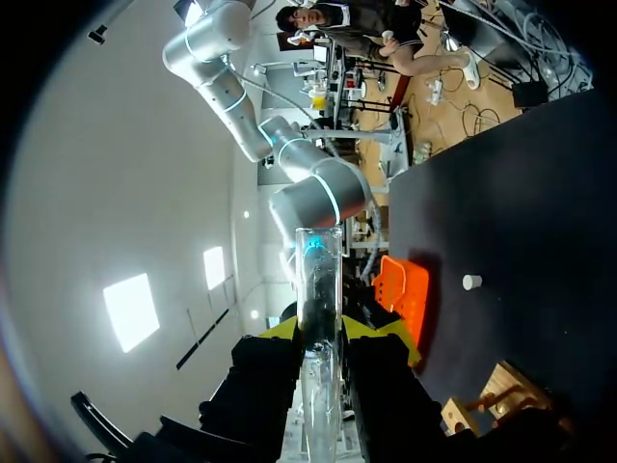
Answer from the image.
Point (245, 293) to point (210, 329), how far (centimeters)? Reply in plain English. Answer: From point (245, 293) to point (210, 329) it is 149.3 centimeters.
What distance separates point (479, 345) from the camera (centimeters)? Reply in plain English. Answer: The z-distance from the camera to point (479, 345) is 20.3 centimeters.
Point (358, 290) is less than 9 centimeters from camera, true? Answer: No.
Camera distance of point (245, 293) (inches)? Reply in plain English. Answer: The distance between the lens and point (245, 293) is 160.0 inches.
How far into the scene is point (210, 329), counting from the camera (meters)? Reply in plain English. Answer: Along the camera's viewing axis, point (210, 329) is 2.590 meters out.
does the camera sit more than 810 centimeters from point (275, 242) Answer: No.
